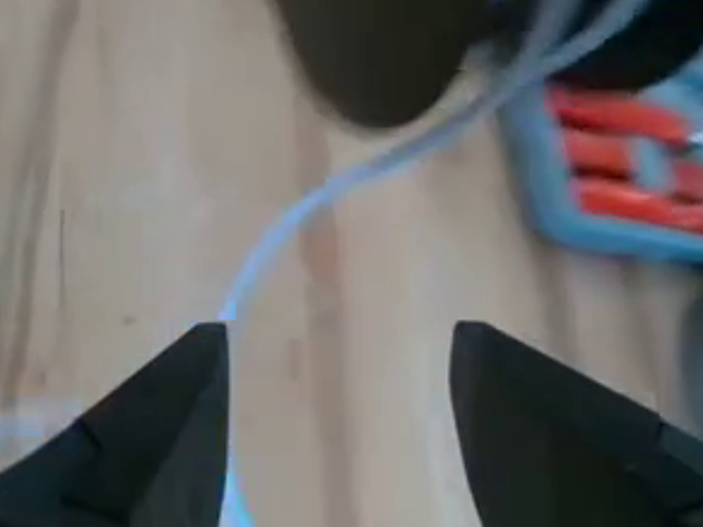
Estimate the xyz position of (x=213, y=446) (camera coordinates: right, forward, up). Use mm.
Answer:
(-16, 87, -20)

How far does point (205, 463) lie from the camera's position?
84 millimetres

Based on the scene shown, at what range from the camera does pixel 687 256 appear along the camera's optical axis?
0.376 metres

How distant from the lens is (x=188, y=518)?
0.075 metres

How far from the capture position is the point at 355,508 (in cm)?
25.6

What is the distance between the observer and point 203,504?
0.084m

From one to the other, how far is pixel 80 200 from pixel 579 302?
219 mm

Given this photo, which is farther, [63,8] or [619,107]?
[619,107]

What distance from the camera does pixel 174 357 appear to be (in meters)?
0.088

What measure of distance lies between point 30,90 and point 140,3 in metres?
0.066

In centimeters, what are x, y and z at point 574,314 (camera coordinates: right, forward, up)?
(9.5, 34.7, -2.1)

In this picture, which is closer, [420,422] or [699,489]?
[699,489]

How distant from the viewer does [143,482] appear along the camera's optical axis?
0.061 m

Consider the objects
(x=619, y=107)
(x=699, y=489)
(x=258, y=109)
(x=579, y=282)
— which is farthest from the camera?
(x=619, y=107)

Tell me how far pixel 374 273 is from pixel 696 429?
0.533 feet

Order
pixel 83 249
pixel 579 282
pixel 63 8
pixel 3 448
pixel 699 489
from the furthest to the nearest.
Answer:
pixel 579 282, pixel 63 8, pixel 83 249, pixel 3 448, pixel 699 489

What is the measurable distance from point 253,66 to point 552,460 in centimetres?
26.1

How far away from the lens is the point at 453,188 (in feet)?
1.121

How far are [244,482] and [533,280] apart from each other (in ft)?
0.536

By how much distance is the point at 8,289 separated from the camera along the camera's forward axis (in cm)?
22.5

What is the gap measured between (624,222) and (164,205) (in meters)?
0.203

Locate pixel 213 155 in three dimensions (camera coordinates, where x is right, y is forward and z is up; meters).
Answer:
(-0.052, 0.284, 0.041)

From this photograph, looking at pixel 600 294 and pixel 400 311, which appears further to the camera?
pixel 600 294
